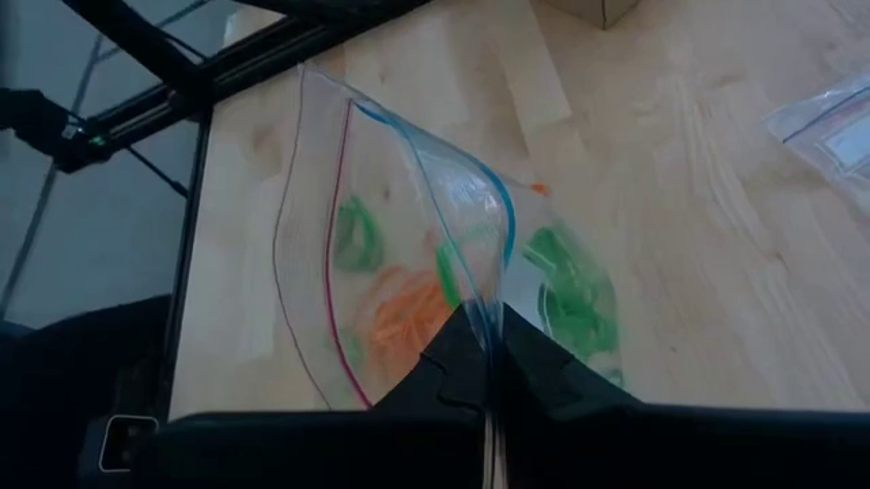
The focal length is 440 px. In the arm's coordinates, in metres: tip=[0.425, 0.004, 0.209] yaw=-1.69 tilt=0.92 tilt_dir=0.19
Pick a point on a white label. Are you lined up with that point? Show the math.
White label: pixel (847, 143)
Where the gripper would land if lowered vertically: (573, 422)
Error right in the picture: about 0.193 m
Error up in the picture: about 0.156 m
Picture right, in the arm's axes = (cos(yaw), sin(yaw)) = (cos(-1.69), sin(-1.69)) = (-0.119, -0.993)
Picture up, in the arm's axes = (-sin(yaw), cos(yaw)) = (0.993, -0.119)
Move = error right * picture right + error up * picture up = 0.193 * (-0.119, -0.993) + 0.156 * (0.993, -0.119) = (0.132, -0.210) m
Goal = tip + move = (0.425, 0.004) + (0.132, -0.210) = (0.557, -0.206) m
Length of the move = sqrt(0.132^2 + (-0.210)^2) = 0.248 m
Lined up (within 0.02 m)? 0.248 >= 0.02, so no
